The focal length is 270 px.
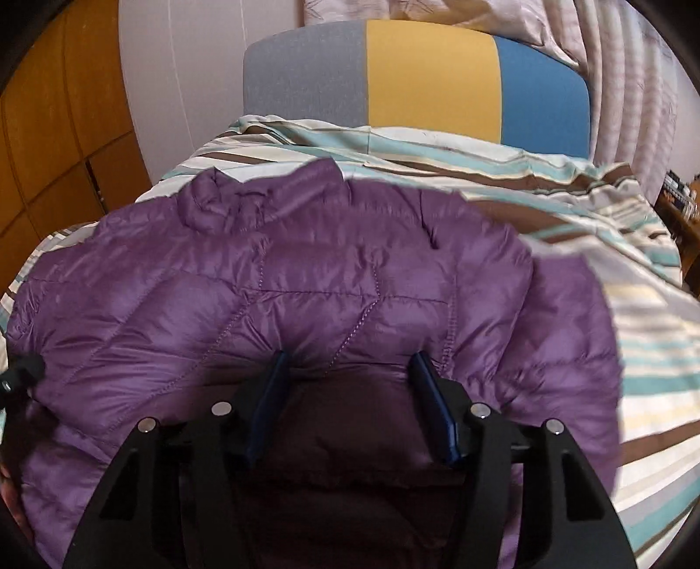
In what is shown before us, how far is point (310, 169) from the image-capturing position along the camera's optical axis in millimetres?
238

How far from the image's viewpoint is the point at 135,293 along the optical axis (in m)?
0.118

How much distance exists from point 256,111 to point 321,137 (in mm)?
258

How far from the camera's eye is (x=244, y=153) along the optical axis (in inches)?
19.57

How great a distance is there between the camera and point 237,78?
794 mm

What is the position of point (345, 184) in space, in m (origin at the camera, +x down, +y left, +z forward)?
(-0.093, 0.004, 0.220)

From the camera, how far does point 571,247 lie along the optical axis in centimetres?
18.7

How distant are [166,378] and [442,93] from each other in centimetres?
80.2

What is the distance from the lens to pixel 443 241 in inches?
6.75

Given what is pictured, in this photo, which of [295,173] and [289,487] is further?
[295,173]

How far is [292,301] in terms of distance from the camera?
12.0cm

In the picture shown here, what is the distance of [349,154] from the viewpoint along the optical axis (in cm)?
54.4

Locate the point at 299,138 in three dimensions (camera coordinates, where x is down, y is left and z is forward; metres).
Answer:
(-0.398, 0.131, 0.608)

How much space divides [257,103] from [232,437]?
86.2cm

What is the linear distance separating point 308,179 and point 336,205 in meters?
0.053

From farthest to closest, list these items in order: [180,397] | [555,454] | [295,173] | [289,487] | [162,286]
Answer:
1. [295,173]
2. [162,286]
3. [180,397]
4. [289,487]
5. [555,454]

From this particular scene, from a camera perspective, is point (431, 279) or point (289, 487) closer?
point (289, 487)

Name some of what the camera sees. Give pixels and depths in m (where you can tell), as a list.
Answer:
- wooden wardrobe (44, 131)
- cluttered shelf (683, 206)
- striped bed cover (613, 245)
- purple quilted puffer jacket (306, 285): 0.123 m
